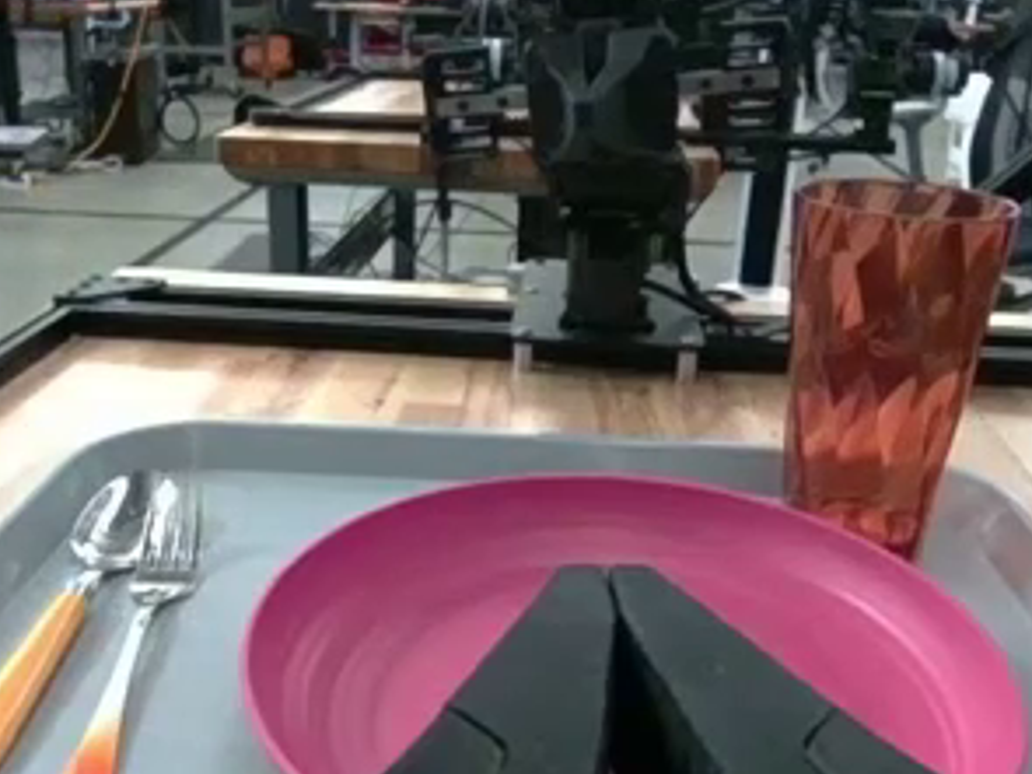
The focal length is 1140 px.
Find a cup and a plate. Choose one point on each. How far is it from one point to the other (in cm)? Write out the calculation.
Cup: pixel (904, 243), depth ≈ 44.3 cm
Plate: pixel (383, 618), depth ≈ 42.4 cm
Offset across the image ≈ 24.8 cm
Depth offset = 44.3 - 42.4 = 1.9 cm
Distance = √(offset across the image² + depth offset²) = √(24.8² + 1.9²) = 24.9 cm
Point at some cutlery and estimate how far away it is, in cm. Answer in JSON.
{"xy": [110, 523], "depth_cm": 48.7}
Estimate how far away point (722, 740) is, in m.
0.070
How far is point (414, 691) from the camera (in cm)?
39.5
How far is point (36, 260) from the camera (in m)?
3.877
